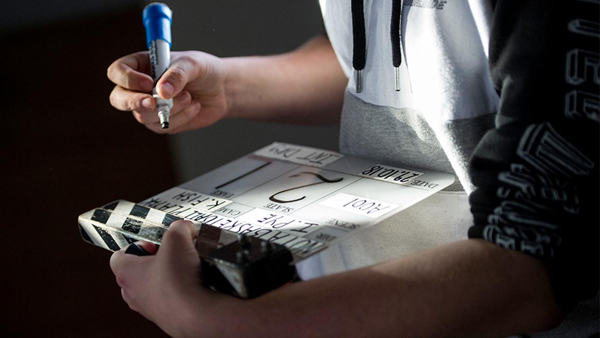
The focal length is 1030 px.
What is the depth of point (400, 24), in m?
1.128
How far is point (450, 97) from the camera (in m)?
1.092
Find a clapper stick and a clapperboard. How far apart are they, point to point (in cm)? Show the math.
Clapper stick: at (211, 245), depth ≈ 100.7 cm
Clapperboard: at (267, 211), depth ≈ 111.9 cm
Gap across the image ≈ 5.9 cm
Depth gap = 111.9 − 100.7 = 11.2 cm
Straight-line distance = √(gap across the image² + depth gap²) = √(5.9² + 11.2²) = 12.7 cm
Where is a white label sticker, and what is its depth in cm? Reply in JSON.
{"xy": [299, 154], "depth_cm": 128.3}
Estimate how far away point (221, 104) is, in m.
1.411
